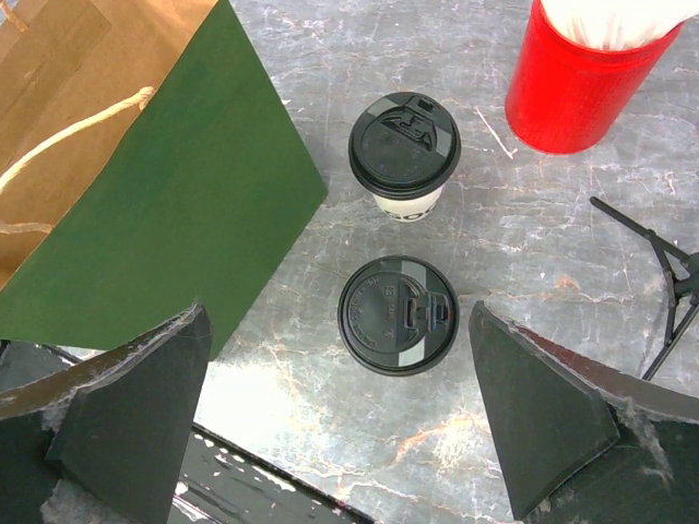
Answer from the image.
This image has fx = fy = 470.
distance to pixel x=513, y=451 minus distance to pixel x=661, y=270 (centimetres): -31.9
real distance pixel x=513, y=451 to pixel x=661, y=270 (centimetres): 40.5
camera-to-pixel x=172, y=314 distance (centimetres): 35.9
